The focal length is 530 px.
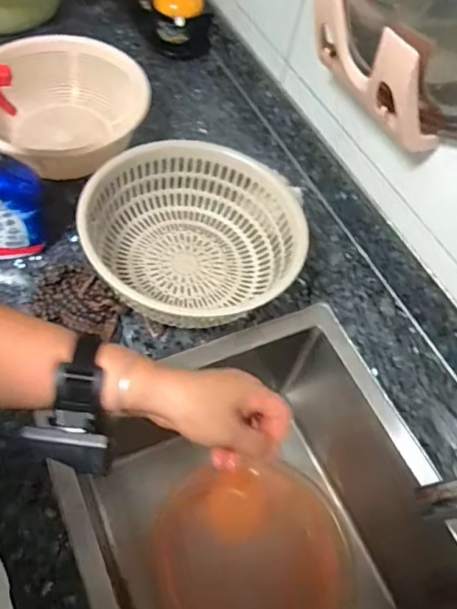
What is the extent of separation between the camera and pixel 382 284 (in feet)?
2.568

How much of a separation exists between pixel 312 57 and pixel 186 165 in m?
0.286

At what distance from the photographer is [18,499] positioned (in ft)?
1.832

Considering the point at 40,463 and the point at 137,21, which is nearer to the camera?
the point at 40,463

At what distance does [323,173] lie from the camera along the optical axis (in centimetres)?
85.4

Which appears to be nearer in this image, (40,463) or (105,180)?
(40,463)

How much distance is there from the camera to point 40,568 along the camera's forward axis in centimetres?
52.8

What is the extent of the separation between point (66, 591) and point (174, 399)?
0.281m

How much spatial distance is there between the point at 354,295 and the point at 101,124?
0.508 metres

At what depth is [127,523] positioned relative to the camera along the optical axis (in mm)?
748

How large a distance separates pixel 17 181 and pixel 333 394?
21.99 inches

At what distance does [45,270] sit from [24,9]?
1.851 feet

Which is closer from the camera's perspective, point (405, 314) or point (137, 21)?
point (405, 314)

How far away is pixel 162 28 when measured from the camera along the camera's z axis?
96.7 cm

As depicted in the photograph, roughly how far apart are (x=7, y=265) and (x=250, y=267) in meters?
0.339

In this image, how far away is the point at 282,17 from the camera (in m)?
1.608

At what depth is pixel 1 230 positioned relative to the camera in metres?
0.668

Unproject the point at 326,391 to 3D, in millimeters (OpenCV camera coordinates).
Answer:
(153, 137, 865)

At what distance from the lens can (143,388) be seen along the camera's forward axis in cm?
39.2

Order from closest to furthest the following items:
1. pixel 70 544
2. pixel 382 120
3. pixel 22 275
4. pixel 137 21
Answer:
pixel 70 544
pixel 382 120
pixel 22 275
pixel 137 21

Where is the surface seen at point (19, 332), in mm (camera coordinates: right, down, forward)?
(-155, 21, 380)

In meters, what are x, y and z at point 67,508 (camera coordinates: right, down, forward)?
(-0.175, 0.221, 0.564)

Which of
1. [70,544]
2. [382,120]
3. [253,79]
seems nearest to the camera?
[70,544]
